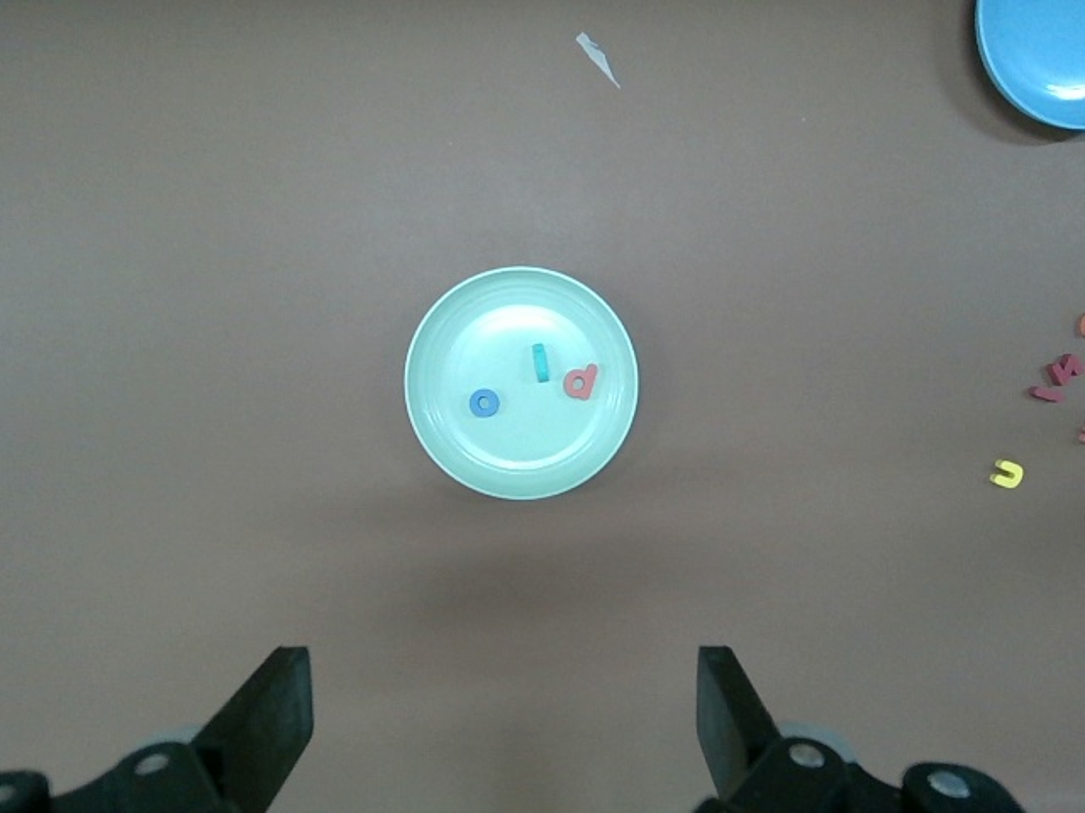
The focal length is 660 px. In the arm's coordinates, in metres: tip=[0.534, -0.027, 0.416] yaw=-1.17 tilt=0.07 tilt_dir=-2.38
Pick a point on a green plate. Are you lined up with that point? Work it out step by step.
Green plate: at (511, 414)
Going straight down, the gripper lands at: (524, 413)
Error right in the picture ≈ -0.012 m
Error up in the picture ≈ 0.000 m
Picture right, in the arm's axes = (cos(yaw), sin(yaw)) = (cos(-1.17), sin(-1.17)) = (0.390, -0.921)
Picture up, in the arm's axes = (-sin(yaw), cos(yaw)) = (0.921, 0.390)
Move = error right × picture right + error up × picture up = -0.012 × (0.390, -0.921) + 0.000 × (0.921, 0.390) = (-0.005, 0.011) m
New position = tip + move = (0.534, -0.027) + (-0.005, 0.011) = (0.529, -0.016) m
Length of the move = √((-0.005)² + 0.011²) = 0.012 m
Lined up (within 0.02 m)? 0.012 < 0.02, so yes
